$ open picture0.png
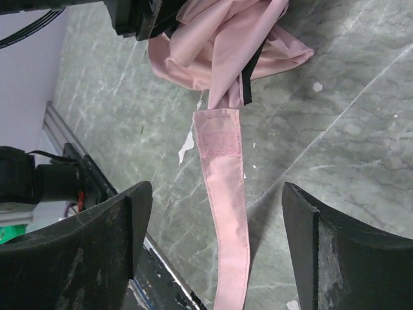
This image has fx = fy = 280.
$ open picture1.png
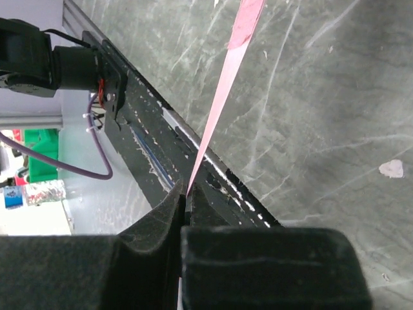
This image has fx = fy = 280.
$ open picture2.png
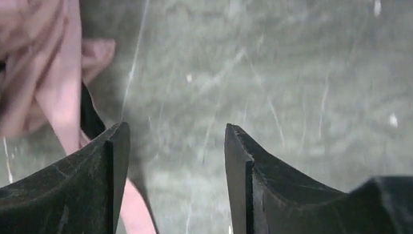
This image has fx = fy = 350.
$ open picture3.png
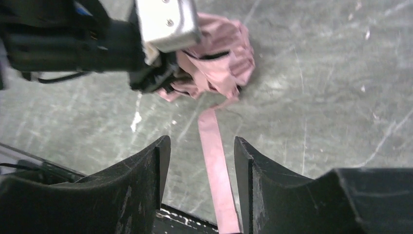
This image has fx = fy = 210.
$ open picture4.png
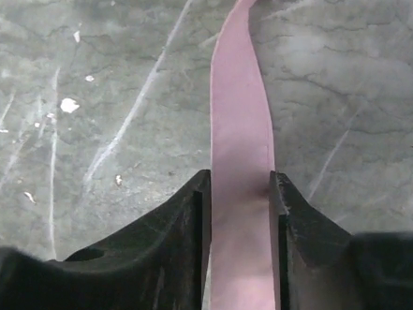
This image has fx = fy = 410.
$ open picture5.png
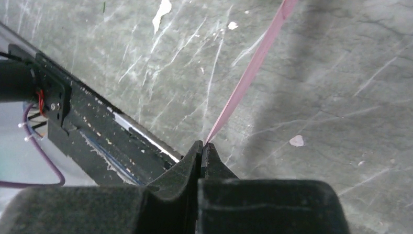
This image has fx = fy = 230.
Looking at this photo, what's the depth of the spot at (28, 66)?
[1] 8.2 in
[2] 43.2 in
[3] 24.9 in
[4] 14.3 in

[4]

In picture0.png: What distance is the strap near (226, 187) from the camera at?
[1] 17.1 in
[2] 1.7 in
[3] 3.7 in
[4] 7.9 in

[4]

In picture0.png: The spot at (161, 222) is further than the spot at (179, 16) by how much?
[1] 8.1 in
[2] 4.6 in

[2]

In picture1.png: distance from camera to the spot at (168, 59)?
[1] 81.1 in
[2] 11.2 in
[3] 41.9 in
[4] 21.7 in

[2]

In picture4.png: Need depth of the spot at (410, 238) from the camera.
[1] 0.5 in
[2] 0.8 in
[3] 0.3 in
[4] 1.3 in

[4]

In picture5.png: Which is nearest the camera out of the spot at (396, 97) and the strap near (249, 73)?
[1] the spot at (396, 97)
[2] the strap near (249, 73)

[1]

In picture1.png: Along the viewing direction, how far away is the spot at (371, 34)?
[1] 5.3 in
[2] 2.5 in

[1]

